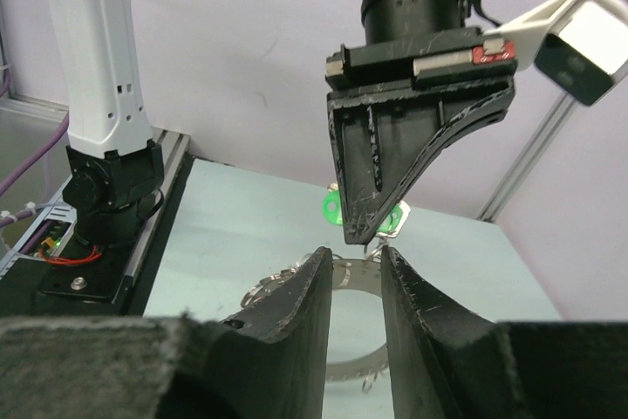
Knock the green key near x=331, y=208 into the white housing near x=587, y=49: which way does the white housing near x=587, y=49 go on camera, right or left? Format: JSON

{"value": "right"}

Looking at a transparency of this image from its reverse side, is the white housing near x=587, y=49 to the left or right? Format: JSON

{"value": "left"}

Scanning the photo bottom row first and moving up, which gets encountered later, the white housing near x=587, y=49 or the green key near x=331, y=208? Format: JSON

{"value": "the white housing"}

